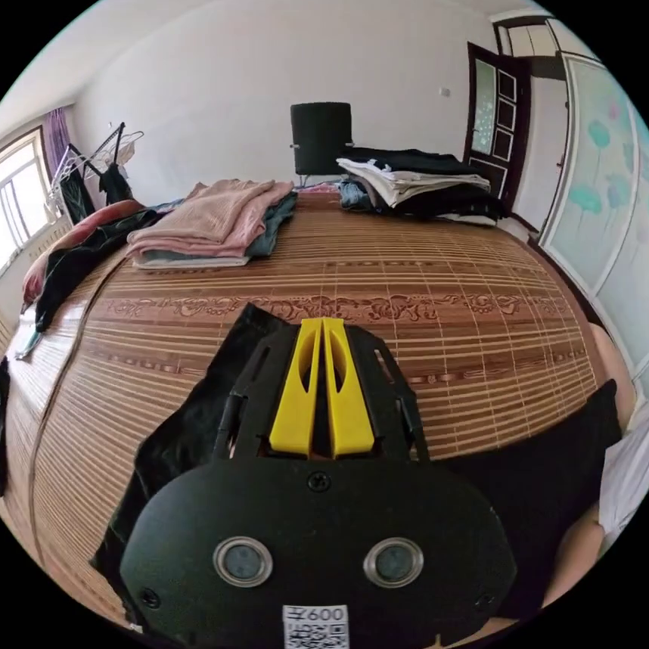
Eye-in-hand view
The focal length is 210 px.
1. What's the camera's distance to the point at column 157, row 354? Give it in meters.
Close to 0.37 m.
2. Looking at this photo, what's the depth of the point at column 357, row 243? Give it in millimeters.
Around 561 mm.
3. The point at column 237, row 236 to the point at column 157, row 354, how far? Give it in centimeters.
Around 32 cm, point to point.
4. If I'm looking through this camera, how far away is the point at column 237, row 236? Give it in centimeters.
I'd say 45 cm.
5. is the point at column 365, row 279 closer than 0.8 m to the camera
yes
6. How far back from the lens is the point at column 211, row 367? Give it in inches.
Maybe 14 in.
